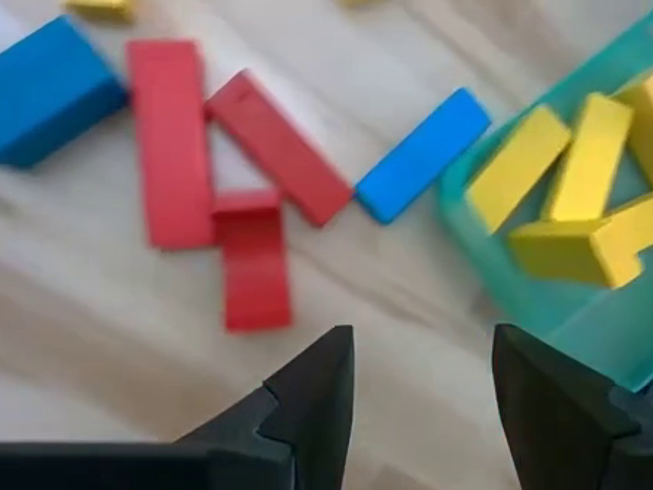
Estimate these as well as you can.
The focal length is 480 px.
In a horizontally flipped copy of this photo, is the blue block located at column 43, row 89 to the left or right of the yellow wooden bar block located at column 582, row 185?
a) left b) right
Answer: b)
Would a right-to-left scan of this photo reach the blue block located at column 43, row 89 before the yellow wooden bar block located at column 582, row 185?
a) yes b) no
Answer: b)
